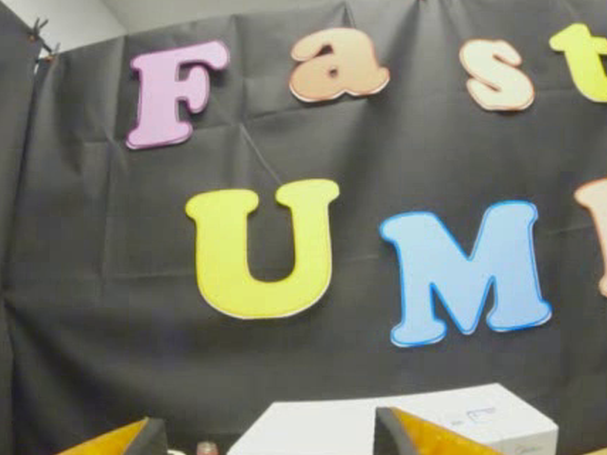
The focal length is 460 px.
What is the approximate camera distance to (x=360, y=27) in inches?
46.20

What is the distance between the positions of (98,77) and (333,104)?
28.08 inches

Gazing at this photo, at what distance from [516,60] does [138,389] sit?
1.365 m

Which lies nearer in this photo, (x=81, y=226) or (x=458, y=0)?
(x=81, y=226)

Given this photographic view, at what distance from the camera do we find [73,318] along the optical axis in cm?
95.0

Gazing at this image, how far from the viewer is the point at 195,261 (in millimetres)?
987

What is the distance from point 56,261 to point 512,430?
102.7 cm

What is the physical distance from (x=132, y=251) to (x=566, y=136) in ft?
3.736

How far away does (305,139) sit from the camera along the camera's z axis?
3.523 ft

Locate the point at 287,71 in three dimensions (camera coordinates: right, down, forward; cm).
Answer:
(-3.8, -47.4, 114.9)

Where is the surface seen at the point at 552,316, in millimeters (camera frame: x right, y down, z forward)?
(561, 229, 892)

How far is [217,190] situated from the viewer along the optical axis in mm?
1040

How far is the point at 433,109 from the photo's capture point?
1.068 metres

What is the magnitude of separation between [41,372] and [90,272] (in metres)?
0.319

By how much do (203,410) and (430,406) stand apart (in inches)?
19.49

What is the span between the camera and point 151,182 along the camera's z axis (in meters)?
1.070

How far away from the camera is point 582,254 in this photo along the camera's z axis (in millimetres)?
924

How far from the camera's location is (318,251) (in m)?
0.978

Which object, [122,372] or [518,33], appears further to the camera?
[518,33]

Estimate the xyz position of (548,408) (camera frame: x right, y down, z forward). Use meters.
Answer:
(0.550, 0.456, 0.827)

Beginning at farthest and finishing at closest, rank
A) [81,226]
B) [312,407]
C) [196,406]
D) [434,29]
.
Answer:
[434,29] > [81,226] > [196,406] > [312,407]

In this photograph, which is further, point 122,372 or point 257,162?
point 257,162

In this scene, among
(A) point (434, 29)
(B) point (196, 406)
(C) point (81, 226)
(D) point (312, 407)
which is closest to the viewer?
(D) point (312, 407)
